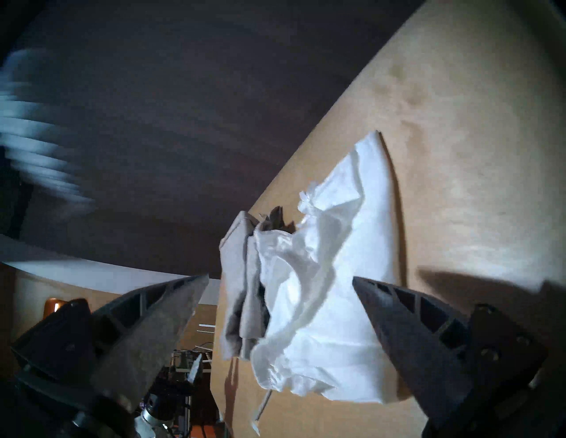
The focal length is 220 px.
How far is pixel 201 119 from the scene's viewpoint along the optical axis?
0.392 metres

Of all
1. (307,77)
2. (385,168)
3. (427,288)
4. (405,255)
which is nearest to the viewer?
(427,288)

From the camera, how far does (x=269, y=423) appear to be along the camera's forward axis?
0.289 meters

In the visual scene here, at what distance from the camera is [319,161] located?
1.033ft

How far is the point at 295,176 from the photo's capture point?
0.382 m

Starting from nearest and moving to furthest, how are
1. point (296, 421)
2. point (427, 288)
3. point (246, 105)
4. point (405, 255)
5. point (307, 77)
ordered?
point (427, 288)
point (405, 255)
point (296, 421)
point (307, 77)
point (246, 105)

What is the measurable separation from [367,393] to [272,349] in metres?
0.109

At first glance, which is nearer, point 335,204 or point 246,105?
point 335,204

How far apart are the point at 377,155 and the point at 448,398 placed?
0.190 meters

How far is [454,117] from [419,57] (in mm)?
83

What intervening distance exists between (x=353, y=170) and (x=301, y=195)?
0.349 ft

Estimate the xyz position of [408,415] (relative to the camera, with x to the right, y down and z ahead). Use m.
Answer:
(0.091, 0.139, 0.118)

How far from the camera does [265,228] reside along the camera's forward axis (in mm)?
345

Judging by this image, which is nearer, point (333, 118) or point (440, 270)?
point (440, 270)

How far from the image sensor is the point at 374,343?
13.9 centimetres

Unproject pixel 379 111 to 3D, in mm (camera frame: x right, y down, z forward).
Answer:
(105, -112, 213)

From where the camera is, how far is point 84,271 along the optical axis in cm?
133.3

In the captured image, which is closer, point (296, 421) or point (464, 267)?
point (464, 267)

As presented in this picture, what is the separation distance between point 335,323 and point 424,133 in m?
0.169

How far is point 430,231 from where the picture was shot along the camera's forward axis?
14.4cm

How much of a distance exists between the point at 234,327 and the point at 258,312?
0.122 ft

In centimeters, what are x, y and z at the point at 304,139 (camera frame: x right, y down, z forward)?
(4.5, -14.5, 38.7)

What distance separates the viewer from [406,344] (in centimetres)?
6.8
